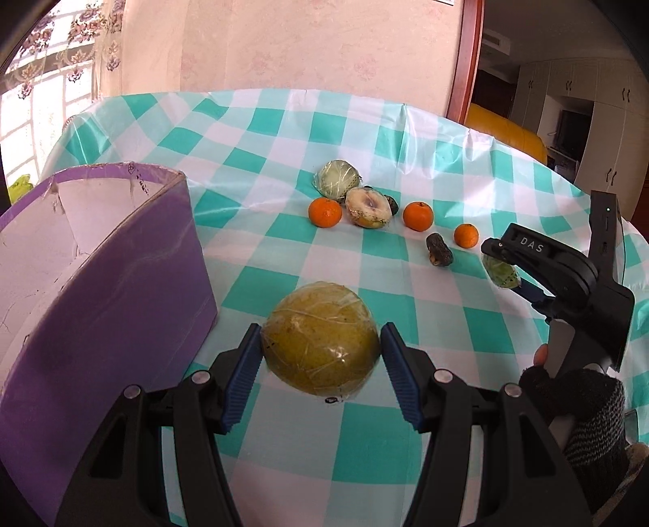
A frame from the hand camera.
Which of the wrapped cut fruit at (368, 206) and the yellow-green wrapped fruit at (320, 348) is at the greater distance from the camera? The wrapped cut fruit
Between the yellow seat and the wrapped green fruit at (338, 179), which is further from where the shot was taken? The yellow seat
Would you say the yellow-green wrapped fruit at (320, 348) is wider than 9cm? No
